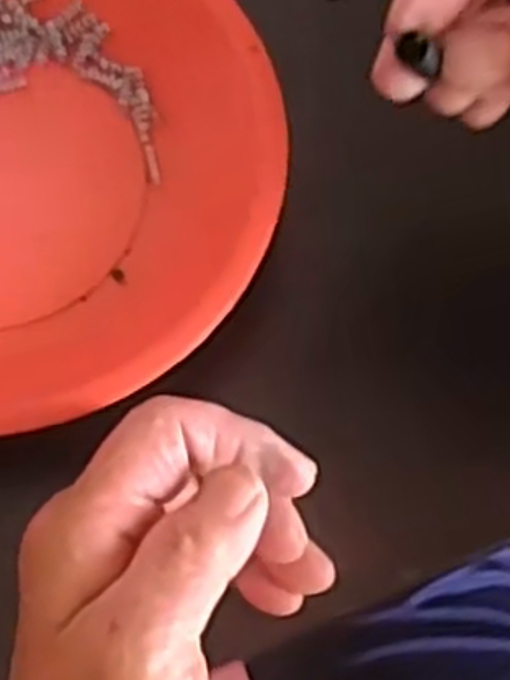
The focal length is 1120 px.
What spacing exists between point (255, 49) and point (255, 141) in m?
0.033

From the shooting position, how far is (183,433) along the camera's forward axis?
0.278 m

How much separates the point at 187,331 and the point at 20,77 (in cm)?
12.3

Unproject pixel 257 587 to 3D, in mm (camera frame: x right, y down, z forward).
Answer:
(0, 71, 315)

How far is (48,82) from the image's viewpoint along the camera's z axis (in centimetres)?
39.7

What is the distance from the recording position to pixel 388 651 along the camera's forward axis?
0.510 metres

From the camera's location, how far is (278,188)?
0.354m

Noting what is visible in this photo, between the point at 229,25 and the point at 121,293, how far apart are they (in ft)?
0.320

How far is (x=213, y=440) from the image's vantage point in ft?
0.922

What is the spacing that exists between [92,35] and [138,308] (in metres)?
0.110

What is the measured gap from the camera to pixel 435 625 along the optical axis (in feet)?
1.696

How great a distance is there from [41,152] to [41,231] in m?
0.029

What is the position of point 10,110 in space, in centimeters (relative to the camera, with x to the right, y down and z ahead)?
(-8.6, -8.0, 39.3)

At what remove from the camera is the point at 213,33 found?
387mm

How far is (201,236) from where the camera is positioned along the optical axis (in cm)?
36.2

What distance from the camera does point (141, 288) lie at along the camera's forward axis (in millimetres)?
362

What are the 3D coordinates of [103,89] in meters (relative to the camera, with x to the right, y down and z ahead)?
(-0.054, -0.088, 0.397)
